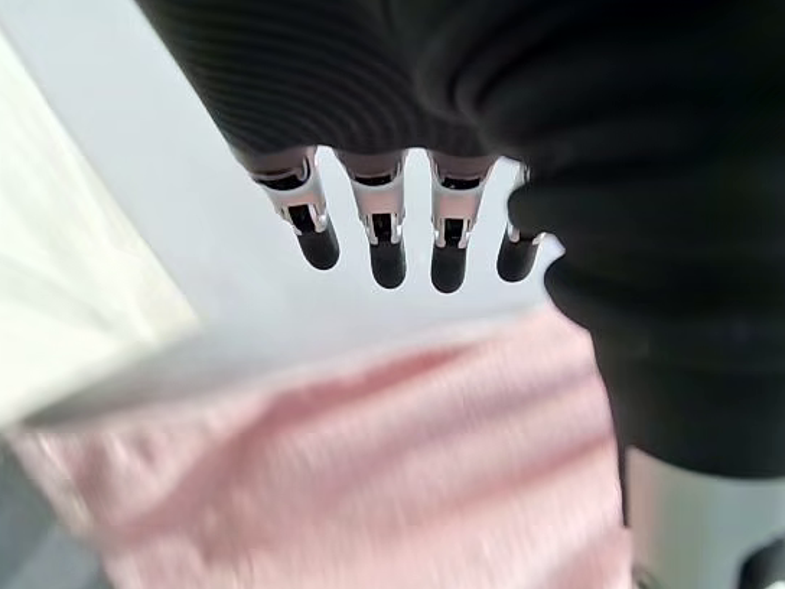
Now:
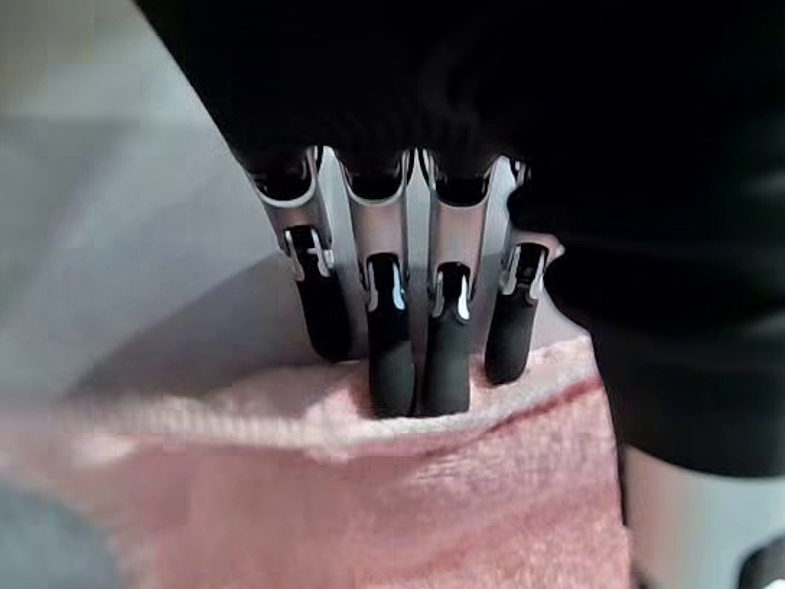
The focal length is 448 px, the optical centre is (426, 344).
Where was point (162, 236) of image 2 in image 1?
[160, 382]
